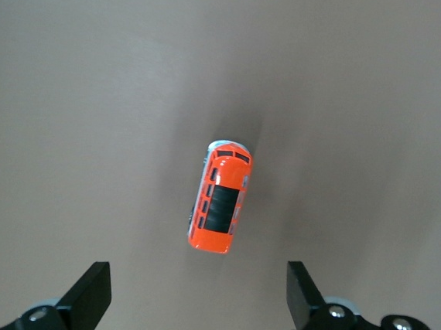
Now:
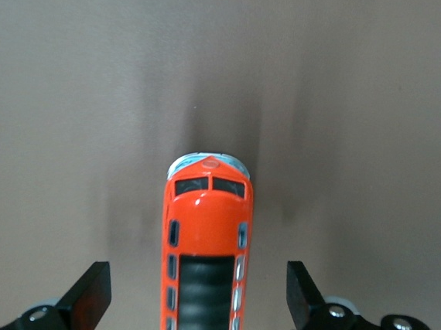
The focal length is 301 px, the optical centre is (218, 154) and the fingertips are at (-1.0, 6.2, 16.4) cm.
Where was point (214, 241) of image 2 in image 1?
[231, 181]
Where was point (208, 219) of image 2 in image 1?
[231, 169]
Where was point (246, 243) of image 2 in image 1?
[244, 187]
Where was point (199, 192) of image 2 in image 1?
[229, 156]
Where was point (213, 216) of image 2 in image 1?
[233, 169]
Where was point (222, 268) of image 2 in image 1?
[232, 194]
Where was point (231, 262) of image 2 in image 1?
[237, 192]
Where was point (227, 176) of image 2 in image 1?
[241, 153]
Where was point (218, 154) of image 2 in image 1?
[236, 142]
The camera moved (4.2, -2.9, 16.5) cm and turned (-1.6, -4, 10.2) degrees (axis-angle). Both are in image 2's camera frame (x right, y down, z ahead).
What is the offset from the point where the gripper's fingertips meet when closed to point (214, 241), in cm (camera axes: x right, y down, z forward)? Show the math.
In image 1: (231, 181)
Lens distortion: small
With the camera's turn undone = (231, 181) rotated by (1.6, 4, -10.2) degrees = (256, 168)
Parallax in y = 168 - 241 = -73 px
Pixels from centre = 168 - 154 = 14 px
Depth = (focal length · move down - pixels from centre · move ahead) / parallax = (301 · (-2.9) - 14 · 16.5) / (-73) = (-872.9 - 231) / (-73) = -1103.9 / (-73) = 15.1 cm
Right of the camera = (x - centre x) · depth / focal length = (214 - 218) · 15.1 / 301 = -0.2 cm
Down from the camera = (y - centre y) · depth / focal length = (241 - 154) · 15.1 / 301 = 4.4 cm
From the fingertips = (right, down, depth) - fingertips = (-0.2, 4.4, 15.1) - (-1.0, 6.2, 16.4) = (0.8, -1.8, -1.3) cm
Would closing now pinch that exact spot? no
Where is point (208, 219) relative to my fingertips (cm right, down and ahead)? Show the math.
In image 1: (231, 169)
Lens distortion: small
With the camera's turn undone = (231, 169) rotated by (1.6, 4, -10.2) degrees = (254, 156)
Parallax in y = 156 - 219 = -63 px
Pixels from centre = 156 - 154 = 2 px
Depth = (focal length · move down - pixels from centre · move ahead) / parallax = (301 · (-2.9) - 2 · 16.5) / (-63) = (-872.9 - 33) / (-63) = -905.9 / (-63) = 14.4 cm
Right of the camera = (x - centre x) · depth / focal length = (208 - 218) · 14.4 / 301 = -0.5 cm
Down from the camera = (y - centre y) · depth / focal length = (219 - 154) · 14.4 / 301 = 3.1 cm
From the fingertips = (right, down, depth) - fingertips = (-0.5, 3.1, 14.4) - (-1.0, 6.2, 16.4) = (0.5, -3.1, -2.0) cm
Would closing now pinch that exact spot? no
